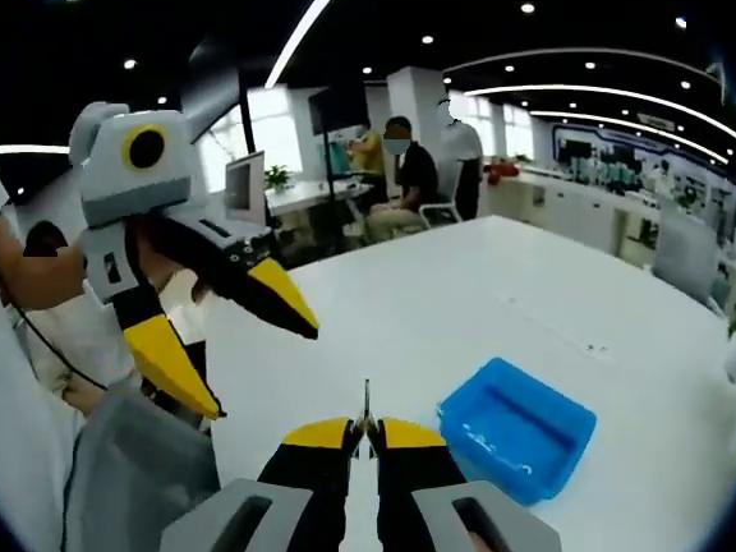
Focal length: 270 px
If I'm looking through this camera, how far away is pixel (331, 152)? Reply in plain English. In camera coordinates, pixel (331, 152) has a depth of 1.7 meters.
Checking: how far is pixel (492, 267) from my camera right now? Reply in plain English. In this image, the depth of pixel (492, 267) is roughly 0.6 meters.
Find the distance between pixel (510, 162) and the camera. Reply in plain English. Pixel (510, 162) appears at a camera distance of 2.7 meters.
